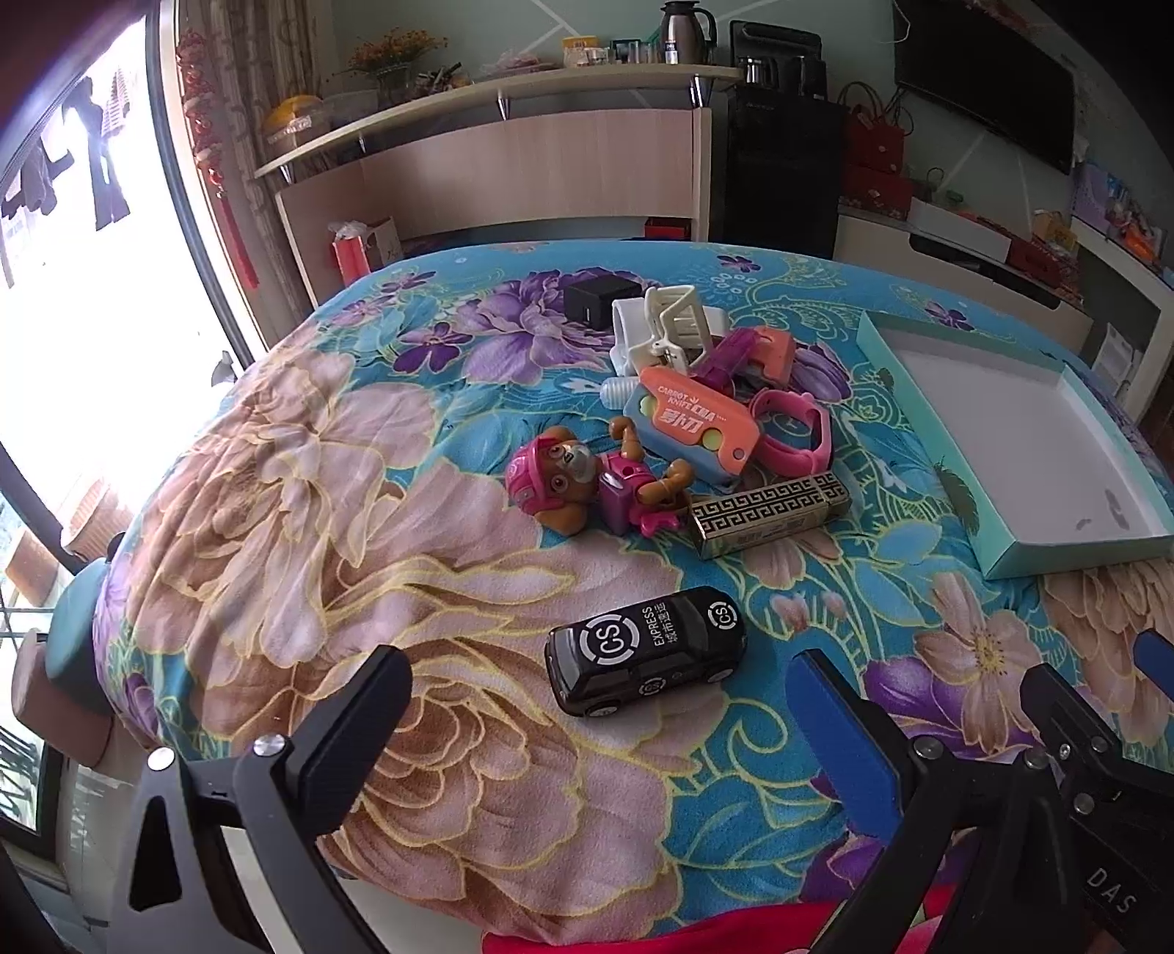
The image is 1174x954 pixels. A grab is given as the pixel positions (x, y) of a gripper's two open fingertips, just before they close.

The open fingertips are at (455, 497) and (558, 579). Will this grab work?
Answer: No

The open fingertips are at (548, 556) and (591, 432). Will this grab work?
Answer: Yes

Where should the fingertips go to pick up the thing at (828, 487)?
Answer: [[597, 551], [711, 479]]

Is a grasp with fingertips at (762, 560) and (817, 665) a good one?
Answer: No

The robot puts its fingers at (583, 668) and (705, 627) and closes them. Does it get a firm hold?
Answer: No

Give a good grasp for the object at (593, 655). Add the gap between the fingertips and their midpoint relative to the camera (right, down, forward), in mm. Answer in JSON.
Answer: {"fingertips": [[630, 598], [671, 720]], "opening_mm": 49, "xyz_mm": [19, 49, 154]}

